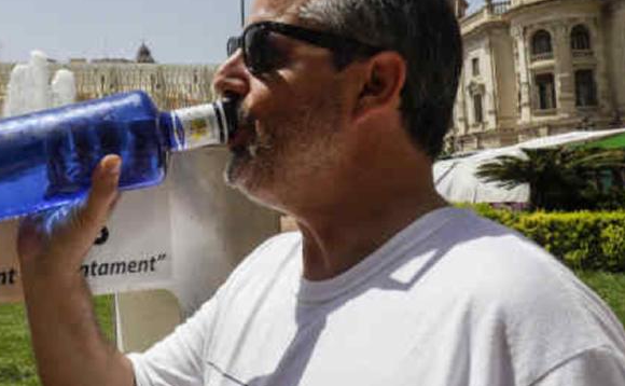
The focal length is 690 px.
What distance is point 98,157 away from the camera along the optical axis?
1.38 metres

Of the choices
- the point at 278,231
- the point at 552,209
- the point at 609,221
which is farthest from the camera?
the point at 552,209

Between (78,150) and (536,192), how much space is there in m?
12.7

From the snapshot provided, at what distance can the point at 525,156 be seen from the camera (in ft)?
47.4

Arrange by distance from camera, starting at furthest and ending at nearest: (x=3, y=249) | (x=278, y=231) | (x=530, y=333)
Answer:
(x=278, y=231)
(x=3, y=249)
(x=530, y=333)

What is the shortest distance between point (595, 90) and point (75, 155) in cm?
5153

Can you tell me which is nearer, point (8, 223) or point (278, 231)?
point (8, 223)

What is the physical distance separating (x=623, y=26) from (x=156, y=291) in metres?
51.8

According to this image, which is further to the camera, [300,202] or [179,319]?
[179,319]

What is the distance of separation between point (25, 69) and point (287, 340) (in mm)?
41292

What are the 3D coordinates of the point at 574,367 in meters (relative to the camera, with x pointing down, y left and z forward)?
(0.21, -0.31, 0.86)

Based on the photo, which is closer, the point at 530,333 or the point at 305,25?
the point at 530,333

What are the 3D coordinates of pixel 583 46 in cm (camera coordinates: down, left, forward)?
(-955, -1766, 4942)

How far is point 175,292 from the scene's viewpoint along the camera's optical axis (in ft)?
5.88

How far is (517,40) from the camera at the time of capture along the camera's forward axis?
5025 centimetres

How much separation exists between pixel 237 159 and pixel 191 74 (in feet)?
176

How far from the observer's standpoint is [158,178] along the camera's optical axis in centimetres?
147

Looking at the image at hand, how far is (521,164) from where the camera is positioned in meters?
13.1

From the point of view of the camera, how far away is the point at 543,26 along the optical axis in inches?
1936

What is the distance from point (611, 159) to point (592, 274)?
5.39 metres

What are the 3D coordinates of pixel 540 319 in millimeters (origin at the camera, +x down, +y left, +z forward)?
(161, -282, 907)

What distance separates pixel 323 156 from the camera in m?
1.26

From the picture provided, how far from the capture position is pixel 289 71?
1.28 m
